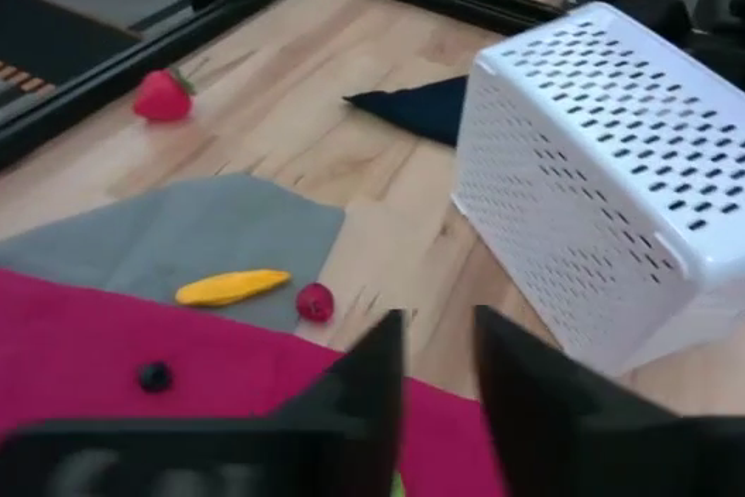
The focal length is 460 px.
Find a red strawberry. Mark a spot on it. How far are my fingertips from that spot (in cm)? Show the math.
Where the fingertips would meet: pixel (436, 327), depth ≈ 11.0 cm
Red strawberry: pixel (165, 92), depth ≈ 35.4 cm
Forward = object depth − fingertip depth = 35.4 − 11.0 = 24.4 cm
Right of the fingertips ≈ -18.8 cm
Down from the fingertips ≈ -14.0 cm
Straight-line distance = √(forward² + right² + down²) = √(24.4² + (-18.8)² + (-14.0)²) = 33.8 cm
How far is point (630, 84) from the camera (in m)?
0.23
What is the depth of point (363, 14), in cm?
52.9
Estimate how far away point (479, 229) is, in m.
0.33
